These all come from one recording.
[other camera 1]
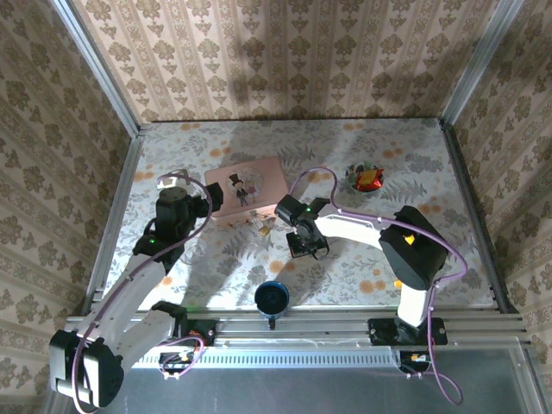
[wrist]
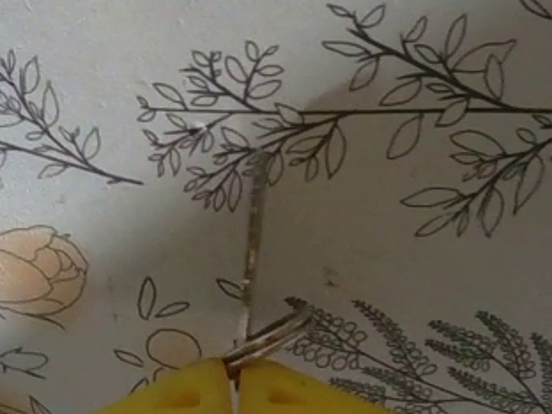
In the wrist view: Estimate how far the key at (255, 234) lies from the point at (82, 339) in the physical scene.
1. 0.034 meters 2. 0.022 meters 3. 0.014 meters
1. 0.034 meters
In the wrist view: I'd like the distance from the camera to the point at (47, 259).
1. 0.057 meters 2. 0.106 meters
2. 0.106 meters
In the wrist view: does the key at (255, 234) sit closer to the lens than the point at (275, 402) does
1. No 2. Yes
1. No
